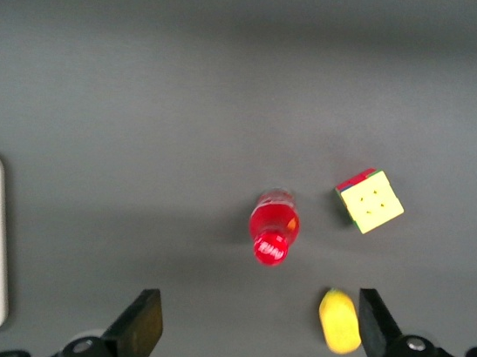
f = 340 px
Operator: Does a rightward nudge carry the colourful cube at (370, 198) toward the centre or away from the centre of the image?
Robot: away from the centre
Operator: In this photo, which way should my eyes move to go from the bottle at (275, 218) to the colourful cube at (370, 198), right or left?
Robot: right
